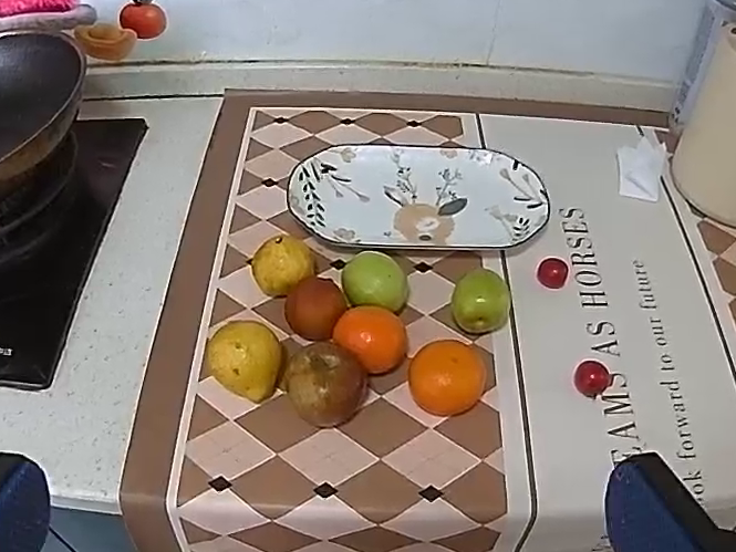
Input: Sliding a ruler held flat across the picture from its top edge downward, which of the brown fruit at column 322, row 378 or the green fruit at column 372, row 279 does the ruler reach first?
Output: The green fruit
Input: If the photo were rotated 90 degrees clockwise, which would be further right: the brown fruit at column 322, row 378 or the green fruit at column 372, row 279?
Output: The green fruit
